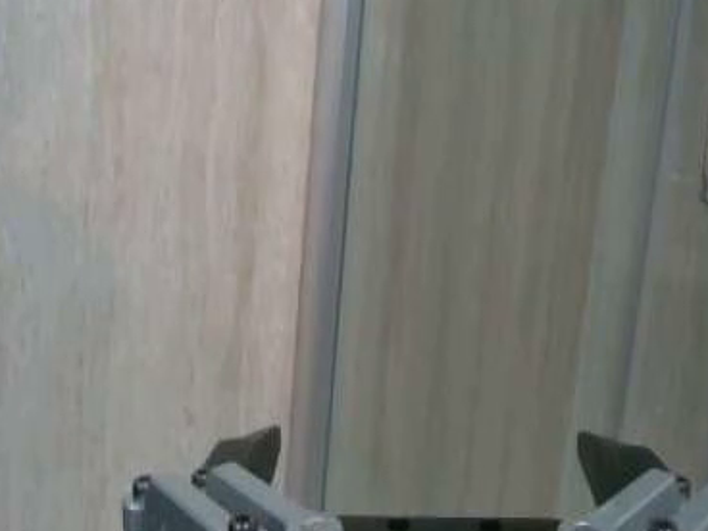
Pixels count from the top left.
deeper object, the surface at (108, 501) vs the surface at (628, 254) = the surface at (108, 501)
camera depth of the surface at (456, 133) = 23.8 inches
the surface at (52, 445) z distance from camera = 22.2 inches
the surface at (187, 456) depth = 25.8 inches
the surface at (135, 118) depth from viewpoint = 22.3 inches
